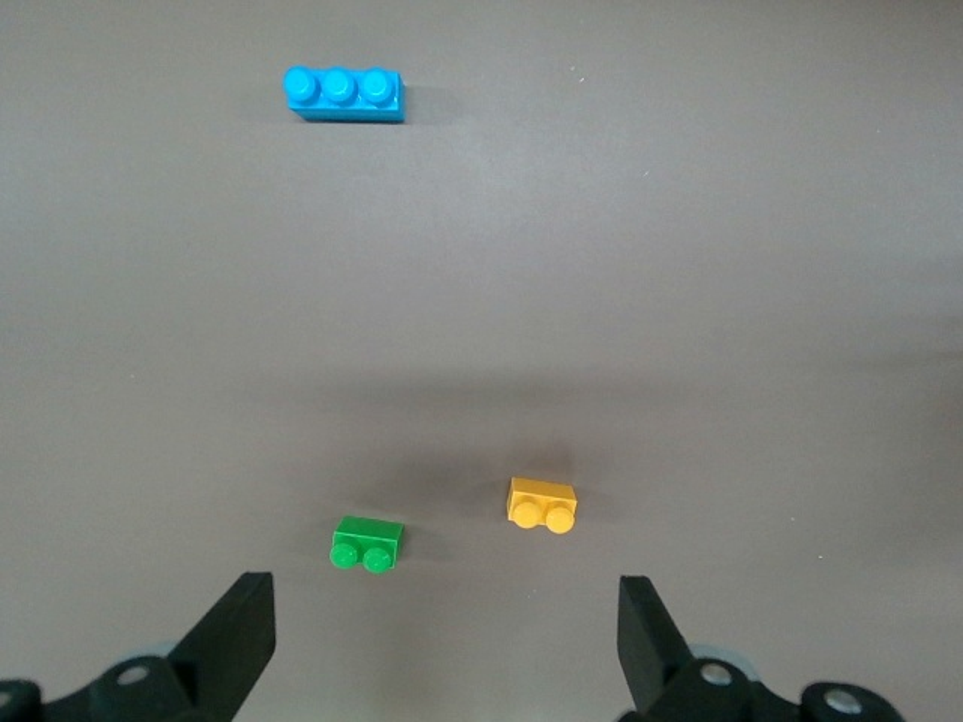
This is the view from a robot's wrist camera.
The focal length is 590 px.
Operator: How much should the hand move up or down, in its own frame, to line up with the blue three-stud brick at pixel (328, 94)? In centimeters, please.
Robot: 26.0 cm up
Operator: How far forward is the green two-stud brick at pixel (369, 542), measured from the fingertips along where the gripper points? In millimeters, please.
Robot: About 386 mm
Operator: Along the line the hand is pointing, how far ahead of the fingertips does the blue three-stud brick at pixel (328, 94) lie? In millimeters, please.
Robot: About 340 mm
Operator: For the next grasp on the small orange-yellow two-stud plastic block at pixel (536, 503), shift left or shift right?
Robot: Right
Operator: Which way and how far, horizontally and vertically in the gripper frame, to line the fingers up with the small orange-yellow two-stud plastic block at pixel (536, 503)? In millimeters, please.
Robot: 57 mm right, then 101 mm down
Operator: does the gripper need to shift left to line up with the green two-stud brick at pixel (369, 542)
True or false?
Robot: True
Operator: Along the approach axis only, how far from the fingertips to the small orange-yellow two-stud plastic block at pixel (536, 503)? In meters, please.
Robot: About 0.384 m
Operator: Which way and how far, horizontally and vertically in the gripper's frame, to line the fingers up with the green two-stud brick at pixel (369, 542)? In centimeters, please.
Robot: 10.3 cm left, then 14.1 cm down
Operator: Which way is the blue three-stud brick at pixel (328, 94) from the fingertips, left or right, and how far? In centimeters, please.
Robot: 12.1 cm left
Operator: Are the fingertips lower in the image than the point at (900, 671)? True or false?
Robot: False
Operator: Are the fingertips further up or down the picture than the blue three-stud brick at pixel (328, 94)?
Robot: Down
